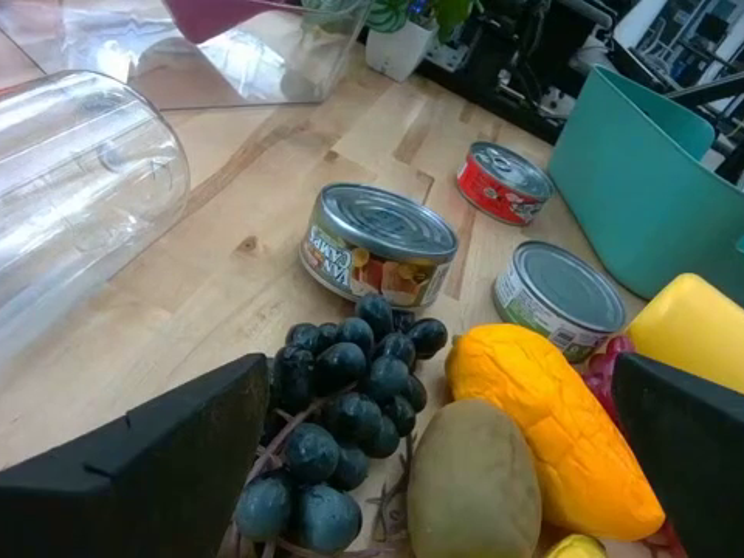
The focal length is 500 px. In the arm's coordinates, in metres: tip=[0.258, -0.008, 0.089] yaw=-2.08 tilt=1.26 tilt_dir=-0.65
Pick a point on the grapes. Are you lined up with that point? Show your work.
Grapes: at (341, 409)
Where the gripper would land if lowered vertically: (338, 513)
Gap right in the image ~ -0.003 m
Gap up in the image ~ 0.037 m
Image right, in the arm's axes = (cos(yaw), sin(yaw)) = (cos(-2.08), sin(-2.08)) = (-0.487, -0.873)
Image up, in the arm's axes = (-sin(yaw), cos(yaw)) = (0.873, -0.487)
Move = gap right * image right + gap up * image up = -0.003 * (-0.487, -0.873) + 0.037 * (0.873, -0.487) = (0.034, -0.015) m
New position = tip + move = (0.258, -0.008) + (0.034, -0.015) = (0.292, -0.023) m
Distance to move = sqrt(0.034**2 + (-0.015)**2) = 0.037 m
Lined up (within 0.02 m)? 0.037 >= 0.02, so no
